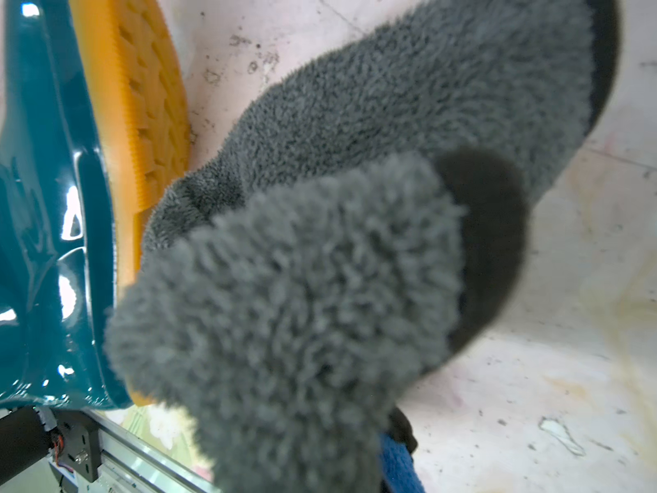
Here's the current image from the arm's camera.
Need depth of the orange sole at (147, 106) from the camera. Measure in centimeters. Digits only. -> 11
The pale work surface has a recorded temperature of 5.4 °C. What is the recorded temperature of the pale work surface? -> 5.4 °C
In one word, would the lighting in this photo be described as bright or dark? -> Bright
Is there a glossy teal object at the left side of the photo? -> Yes, there is.
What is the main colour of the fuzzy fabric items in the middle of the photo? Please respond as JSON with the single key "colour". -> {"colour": "grey"}
